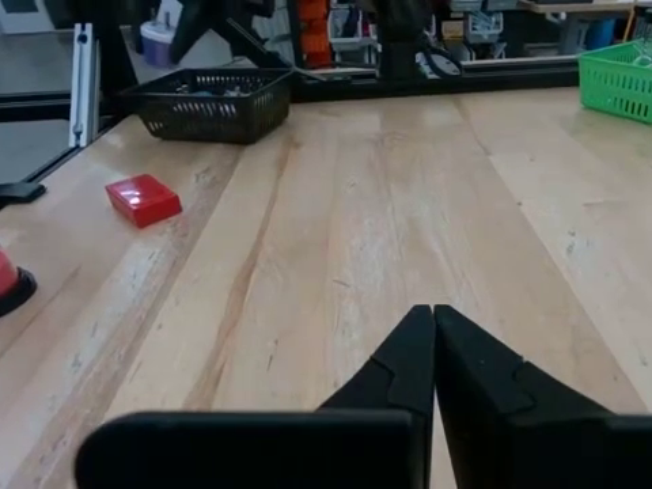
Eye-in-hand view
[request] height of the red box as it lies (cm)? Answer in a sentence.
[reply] The red box stands 1.7 cm high.
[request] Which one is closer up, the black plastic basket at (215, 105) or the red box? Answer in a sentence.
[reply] Between the red box and the black plastic basket at (215, 105), the nearer to the camera turns out to be the red box.
